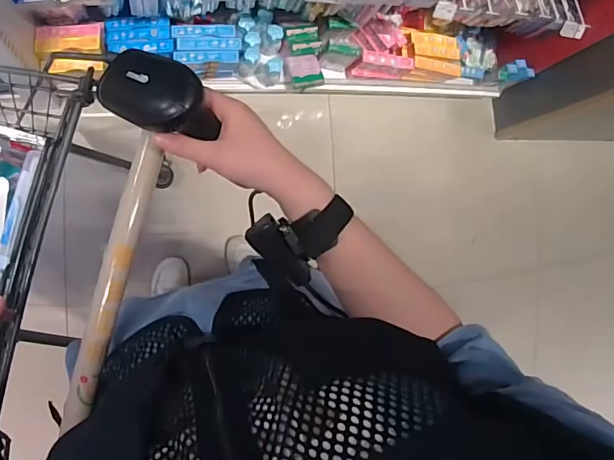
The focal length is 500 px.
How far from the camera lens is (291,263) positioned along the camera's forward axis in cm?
45.0

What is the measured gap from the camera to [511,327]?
6.039 feet

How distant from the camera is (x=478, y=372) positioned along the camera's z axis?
36.0cm

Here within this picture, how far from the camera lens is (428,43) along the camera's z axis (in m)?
1.315

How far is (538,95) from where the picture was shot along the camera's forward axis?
4.905ft

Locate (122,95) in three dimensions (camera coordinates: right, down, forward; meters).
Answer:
(-0.154, -0.112, 0.386)

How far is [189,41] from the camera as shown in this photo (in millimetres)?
1151

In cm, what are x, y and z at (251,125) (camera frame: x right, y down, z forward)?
(-4.6, -8.7, 40.6)

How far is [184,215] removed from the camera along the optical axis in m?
1.349

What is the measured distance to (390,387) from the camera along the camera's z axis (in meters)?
0.263

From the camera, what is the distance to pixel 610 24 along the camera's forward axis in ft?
3.438

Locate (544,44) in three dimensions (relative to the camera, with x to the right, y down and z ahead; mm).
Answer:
(749, -524, 1314)
